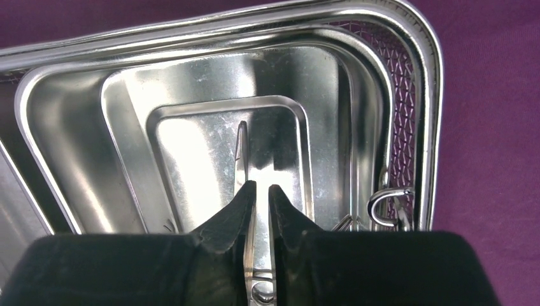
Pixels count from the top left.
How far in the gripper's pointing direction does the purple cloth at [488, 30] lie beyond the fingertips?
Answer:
1.9 inches
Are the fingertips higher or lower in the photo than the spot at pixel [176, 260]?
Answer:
Higher
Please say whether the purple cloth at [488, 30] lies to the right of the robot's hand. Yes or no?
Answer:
Yes
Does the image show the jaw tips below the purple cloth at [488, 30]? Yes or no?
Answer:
Yes
